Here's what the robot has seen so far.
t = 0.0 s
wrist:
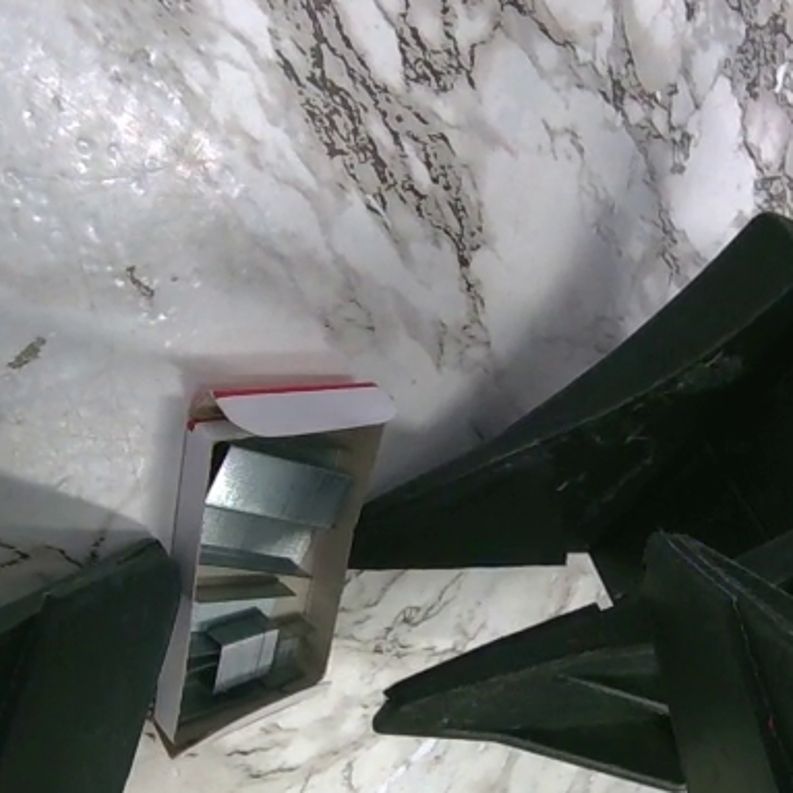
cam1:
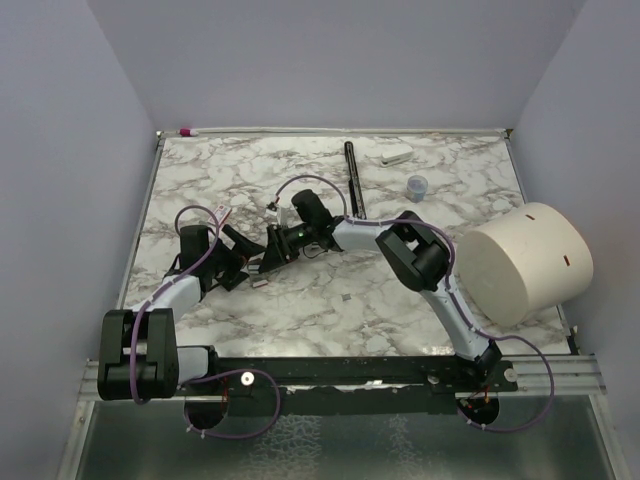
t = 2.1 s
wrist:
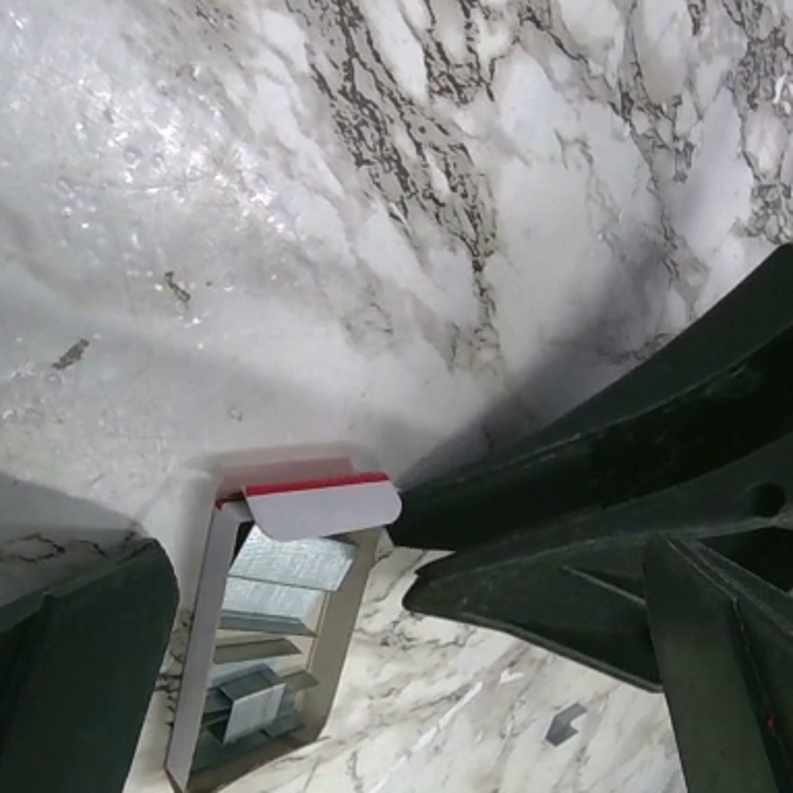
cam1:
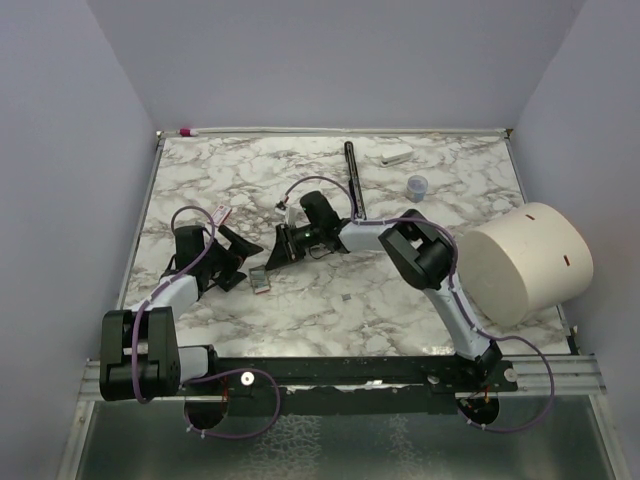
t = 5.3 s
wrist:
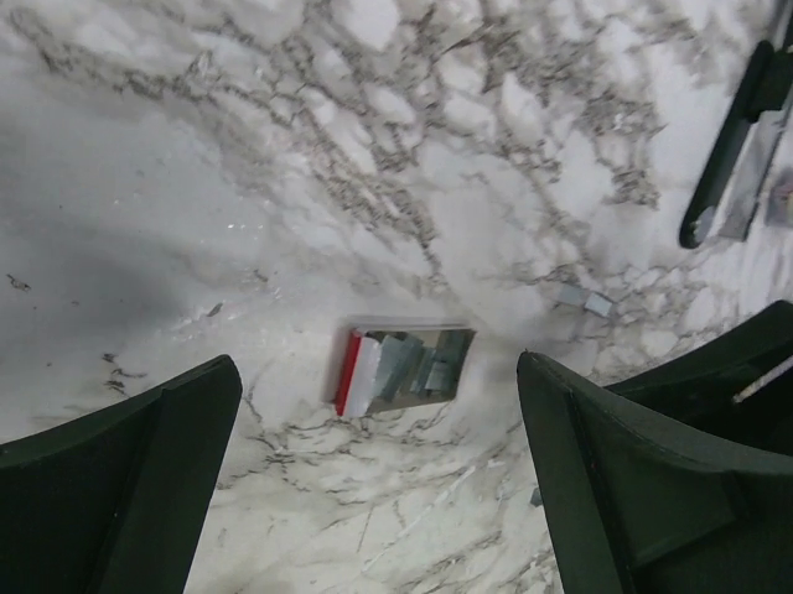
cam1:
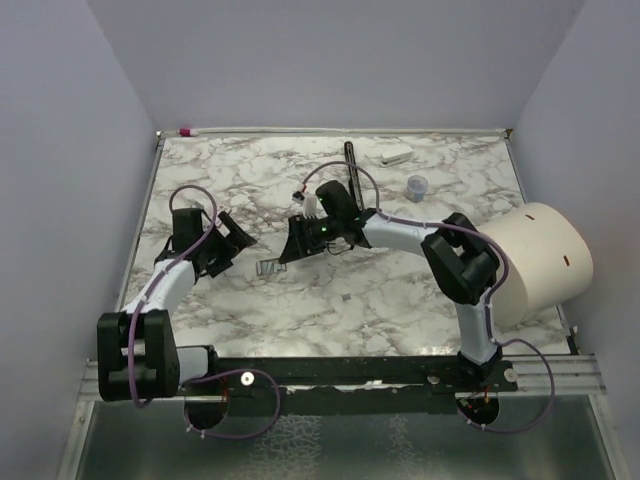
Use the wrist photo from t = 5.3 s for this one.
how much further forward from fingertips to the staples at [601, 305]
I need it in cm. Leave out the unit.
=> 13.1
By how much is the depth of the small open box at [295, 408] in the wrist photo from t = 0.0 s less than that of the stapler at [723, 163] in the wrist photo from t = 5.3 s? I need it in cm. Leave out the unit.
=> 21.5
